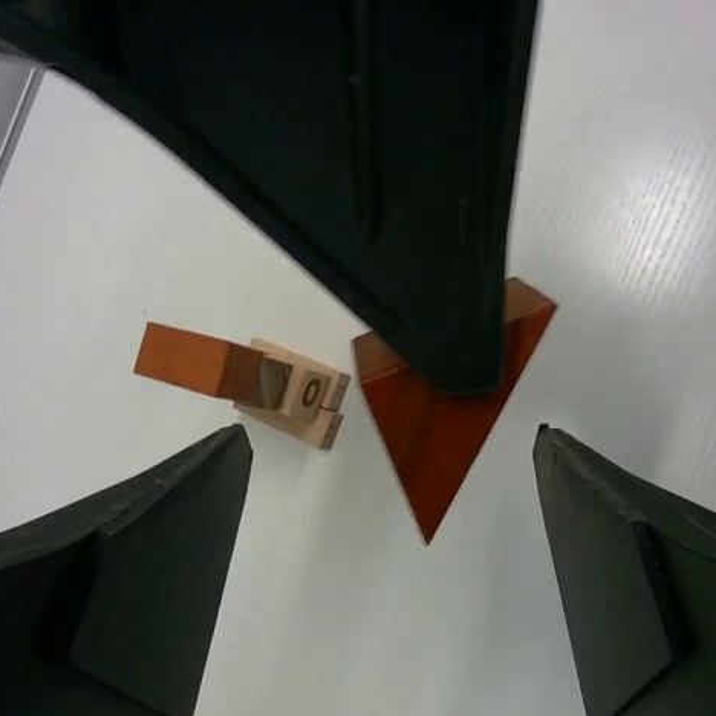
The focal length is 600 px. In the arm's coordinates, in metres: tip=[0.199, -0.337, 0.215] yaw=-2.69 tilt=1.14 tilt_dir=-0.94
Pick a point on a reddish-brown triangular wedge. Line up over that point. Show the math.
Reddish-brown triangular wedge: at (432, 432)
Spot straight below the gripper: (542, 480)
Gap right in the image ≈ 0.020 m, ignoring height (the point only appears left of the landing spot because of the viewpoint)
Gap up in the image ≈ -0.002 m
Image right, in the arm's axes = (cos(yaw), sin(yaw)) = (cos(-2.69), sin(-2.69)) = (-0.900, -0.436)
Image up, in the arm's axes = (-sin(yaw), cos(yaw)) = (0.436, -0.900)
Move = gap right × image right + gap up × image up = 0.020 × (-0.900, -0.436) + (-0.002) × (0.436, -0.900) = (-0.019, -0.007) m
Target = tip + move = (0.199, -0.337) + (-0.019, -0.007) = (0.180, -0.344) m
Length of the move = √((-0.019)² + (-0.007)²) = 0.02025 m
Already lined up (within 0.02 m)? 0.02025 ≥ 0.02, so no
